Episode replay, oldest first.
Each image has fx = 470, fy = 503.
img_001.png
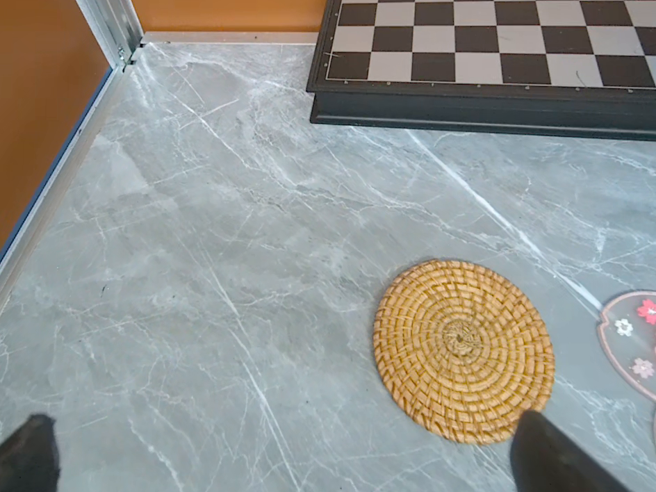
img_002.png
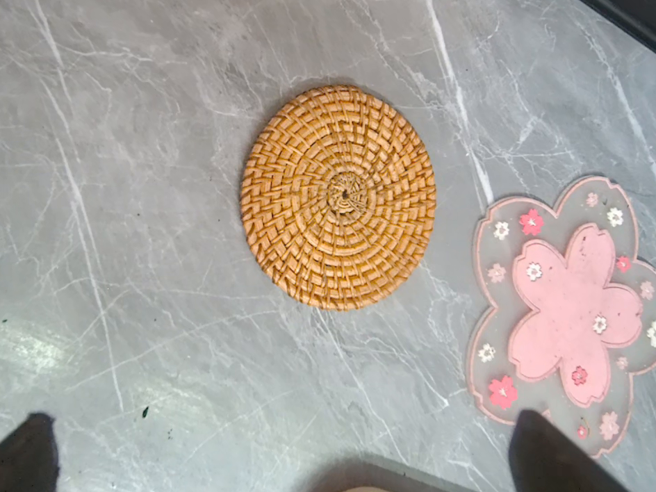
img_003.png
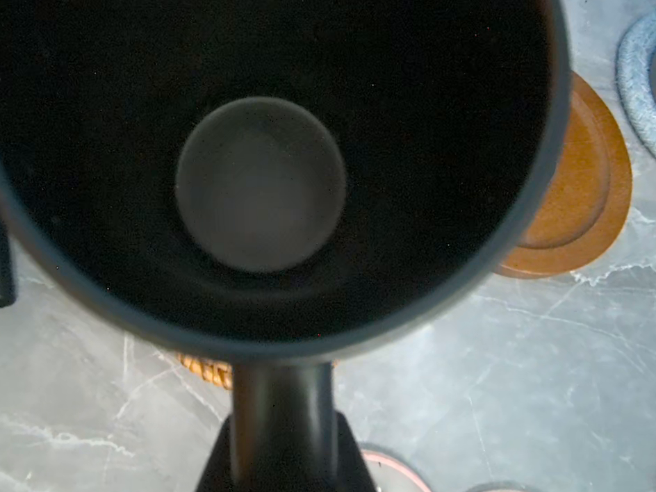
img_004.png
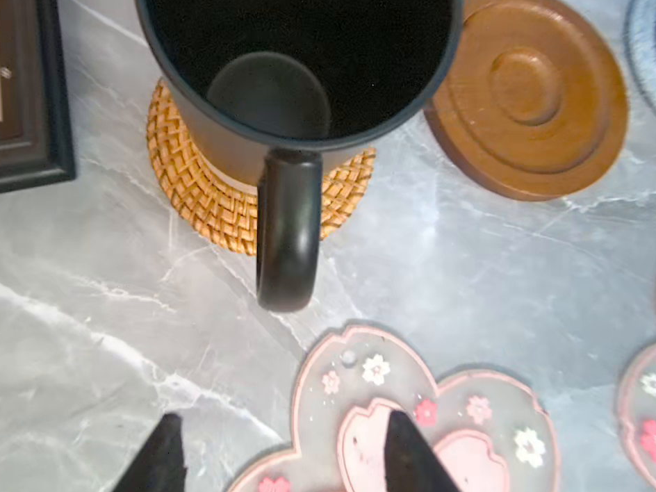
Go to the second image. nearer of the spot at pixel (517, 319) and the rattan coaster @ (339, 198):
The rattan coaster @ (339, 198).
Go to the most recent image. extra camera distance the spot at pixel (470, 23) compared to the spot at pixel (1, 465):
0.058 metres.
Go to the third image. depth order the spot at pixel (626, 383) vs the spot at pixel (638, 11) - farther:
The spot at pixel (638, 11).
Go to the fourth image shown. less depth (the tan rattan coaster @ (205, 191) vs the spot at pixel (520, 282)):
The tan rattan coaster @ (205, 191).
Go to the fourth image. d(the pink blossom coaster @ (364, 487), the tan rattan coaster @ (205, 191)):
0.134 metres.
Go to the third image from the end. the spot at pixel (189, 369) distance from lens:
0.227 metres.
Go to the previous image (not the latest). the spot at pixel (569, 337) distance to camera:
0.222 metres.
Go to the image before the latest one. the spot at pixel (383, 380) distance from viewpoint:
0.202 metres.
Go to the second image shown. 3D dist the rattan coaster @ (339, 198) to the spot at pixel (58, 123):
0.138 metres.
